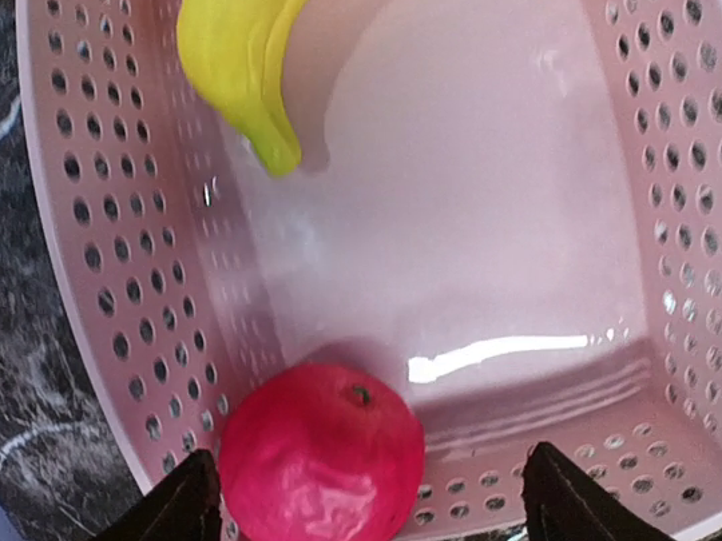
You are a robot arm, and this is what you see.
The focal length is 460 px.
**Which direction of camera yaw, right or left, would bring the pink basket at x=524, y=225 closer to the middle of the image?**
Right.

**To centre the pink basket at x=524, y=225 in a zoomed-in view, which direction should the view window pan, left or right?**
Right.

